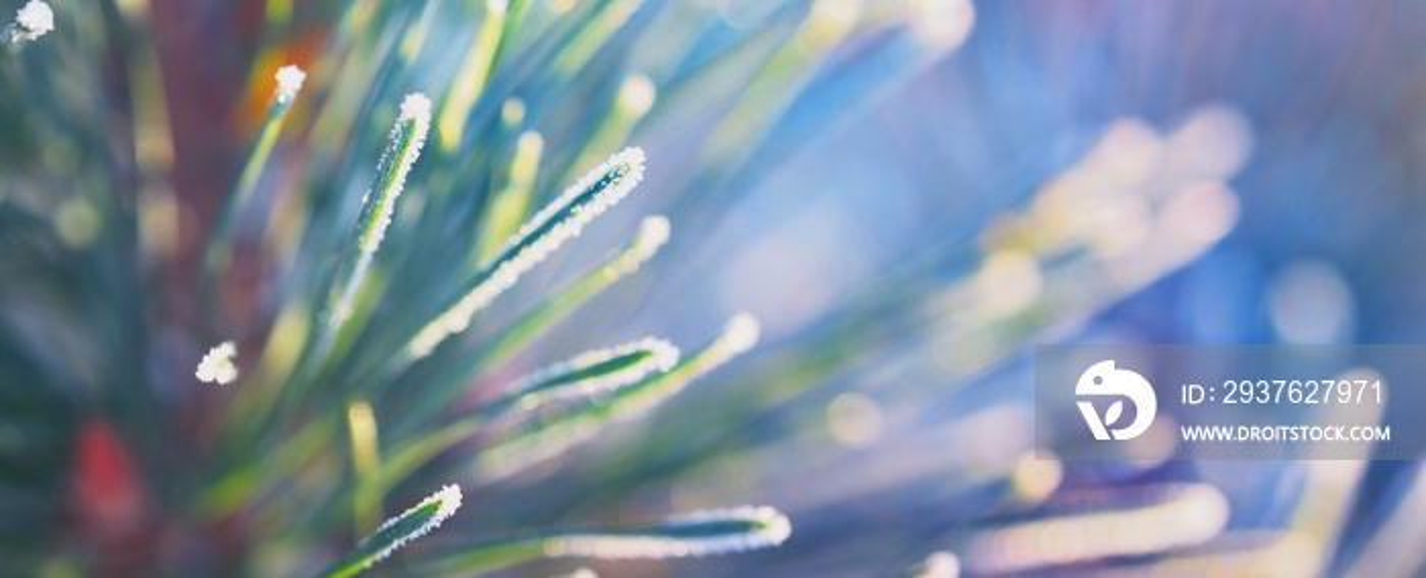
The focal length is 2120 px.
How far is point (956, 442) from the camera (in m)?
0.19
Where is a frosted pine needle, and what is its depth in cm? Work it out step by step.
Pixel: (681, 536)
Edge pixels: (544, 548), (791, 526)
Size in the image = sqrt((791 - 544)^2 + (548 - 526)^2) = 248 px
True size ≈ 1.5 cm
Depth = focal length * true size / size in the image = 2120 * 1.5 / 248 = 12.8 cm
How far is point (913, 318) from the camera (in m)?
0.17
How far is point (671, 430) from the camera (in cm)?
16.5
